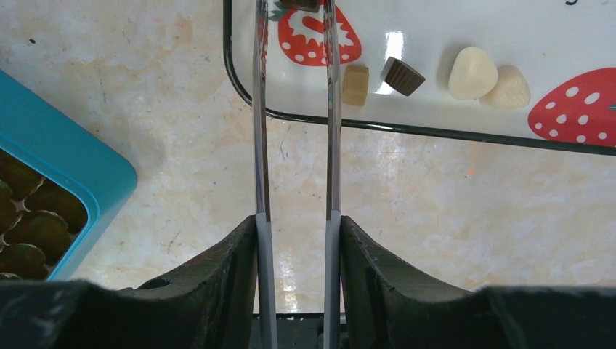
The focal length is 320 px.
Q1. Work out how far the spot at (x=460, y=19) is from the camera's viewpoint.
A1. About 21.1 cm.

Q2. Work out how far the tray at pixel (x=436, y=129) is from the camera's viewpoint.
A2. About 23.1 cm.

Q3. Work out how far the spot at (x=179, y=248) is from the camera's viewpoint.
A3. About 30.3 cm.

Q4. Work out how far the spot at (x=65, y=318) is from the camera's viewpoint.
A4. About 3.1 cm.

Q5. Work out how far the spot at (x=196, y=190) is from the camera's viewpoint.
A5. About 27.6 cm.

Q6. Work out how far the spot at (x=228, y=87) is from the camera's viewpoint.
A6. About 23.8 cm.

